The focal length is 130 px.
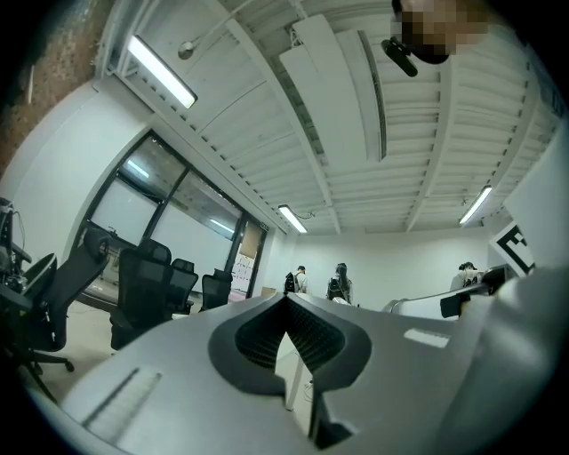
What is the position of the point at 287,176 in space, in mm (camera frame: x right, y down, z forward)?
(67, -934, 2360)

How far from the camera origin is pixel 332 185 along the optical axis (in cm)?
230.5

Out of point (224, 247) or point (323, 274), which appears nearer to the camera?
point (224, 247)

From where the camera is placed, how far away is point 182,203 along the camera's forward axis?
6.372ft

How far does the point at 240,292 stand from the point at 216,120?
339.6cm

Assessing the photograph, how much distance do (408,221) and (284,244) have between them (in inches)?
135.52

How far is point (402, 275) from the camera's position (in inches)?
94.13

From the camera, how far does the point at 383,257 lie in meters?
2.780

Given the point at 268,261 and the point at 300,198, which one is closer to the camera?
the point at 300,198

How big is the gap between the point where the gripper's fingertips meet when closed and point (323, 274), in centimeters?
354.4

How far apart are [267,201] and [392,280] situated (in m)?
3.546

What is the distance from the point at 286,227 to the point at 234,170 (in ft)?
7.557

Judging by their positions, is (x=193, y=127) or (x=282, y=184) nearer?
(x=193, y=127)

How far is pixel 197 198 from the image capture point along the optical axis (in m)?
2.191

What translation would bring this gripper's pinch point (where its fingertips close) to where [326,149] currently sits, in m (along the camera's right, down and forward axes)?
(0.493, -0.962, 1.289)

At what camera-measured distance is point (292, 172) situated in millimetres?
2251

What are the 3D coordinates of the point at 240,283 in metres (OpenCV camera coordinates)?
(-1.016, 1.333, 2.910)

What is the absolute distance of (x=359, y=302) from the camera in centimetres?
260.8

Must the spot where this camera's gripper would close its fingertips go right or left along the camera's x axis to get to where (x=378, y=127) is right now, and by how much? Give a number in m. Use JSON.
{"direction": "right", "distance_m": 0.939}

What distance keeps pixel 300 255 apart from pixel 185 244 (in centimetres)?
291.5

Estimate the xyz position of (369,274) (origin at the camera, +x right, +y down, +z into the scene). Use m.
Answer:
(2.040, 1.126, 2.783)

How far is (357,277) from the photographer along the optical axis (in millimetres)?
2879

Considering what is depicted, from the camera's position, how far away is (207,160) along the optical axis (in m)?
1.953

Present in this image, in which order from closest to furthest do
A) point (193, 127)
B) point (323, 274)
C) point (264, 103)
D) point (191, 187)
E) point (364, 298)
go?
1. point (264, 103)
2. point (193, 127)
3. point (191, 187)
4. point (364, 298)
5. point (323, 274)

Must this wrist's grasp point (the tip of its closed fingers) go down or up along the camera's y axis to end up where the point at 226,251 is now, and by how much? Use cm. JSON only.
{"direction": "down", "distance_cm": 47.1}

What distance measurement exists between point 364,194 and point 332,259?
6.085ft

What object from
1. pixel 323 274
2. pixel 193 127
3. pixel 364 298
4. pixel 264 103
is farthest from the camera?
pixel 323 274
